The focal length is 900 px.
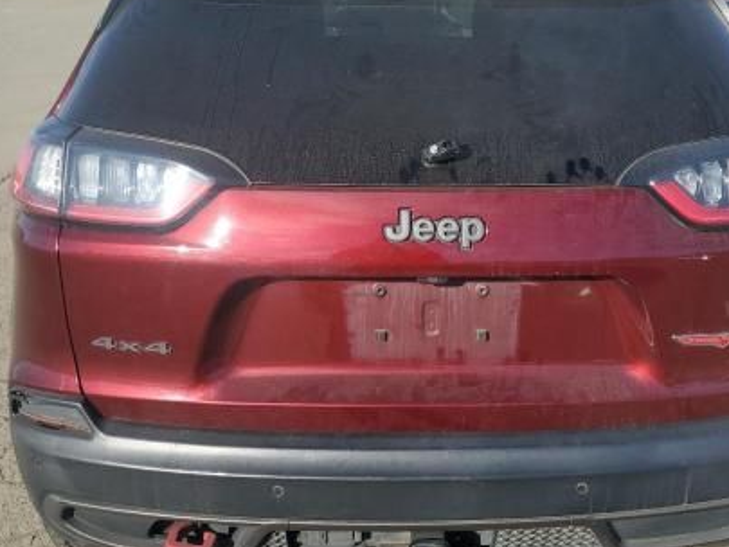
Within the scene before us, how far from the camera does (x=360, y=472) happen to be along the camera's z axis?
1.93 meters

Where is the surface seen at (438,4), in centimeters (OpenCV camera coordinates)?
(17, -61, 203)

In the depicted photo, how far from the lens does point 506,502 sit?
6.42 feet

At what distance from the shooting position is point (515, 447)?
194 centimetres

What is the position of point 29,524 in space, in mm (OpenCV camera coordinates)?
(-1062, 796, 2934)

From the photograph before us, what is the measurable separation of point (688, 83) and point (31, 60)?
15.8 m

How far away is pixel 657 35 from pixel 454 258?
0.74 metres

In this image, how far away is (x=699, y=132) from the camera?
1945 mm

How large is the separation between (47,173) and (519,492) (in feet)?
4.04

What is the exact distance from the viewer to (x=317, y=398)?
1.94 m

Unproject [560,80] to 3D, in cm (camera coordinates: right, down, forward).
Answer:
(43, -42, 196)

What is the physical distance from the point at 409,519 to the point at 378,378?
315mm

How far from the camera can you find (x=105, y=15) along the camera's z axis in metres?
2.19

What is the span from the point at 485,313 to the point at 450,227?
0.68 feet

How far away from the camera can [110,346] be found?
6.48ft

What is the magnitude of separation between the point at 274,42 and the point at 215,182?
0.38m

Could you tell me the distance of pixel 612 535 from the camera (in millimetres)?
2055

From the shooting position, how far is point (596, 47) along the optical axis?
2.00 meters
